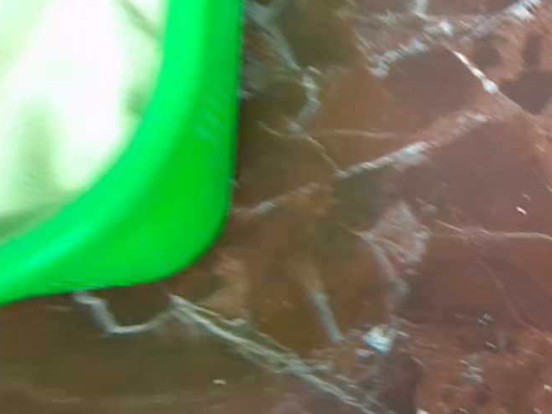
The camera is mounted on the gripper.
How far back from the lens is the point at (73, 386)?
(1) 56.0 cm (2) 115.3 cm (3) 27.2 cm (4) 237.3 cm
(3)
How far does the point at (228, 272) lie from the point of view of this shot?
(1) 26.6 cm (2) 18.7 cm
(1)
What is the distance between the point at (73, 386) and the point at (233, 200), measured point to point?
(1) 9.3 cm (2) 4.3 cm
(1)
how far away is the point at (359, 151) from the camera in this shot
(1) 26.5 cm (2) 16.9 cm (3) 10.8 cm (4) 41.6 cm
(1)
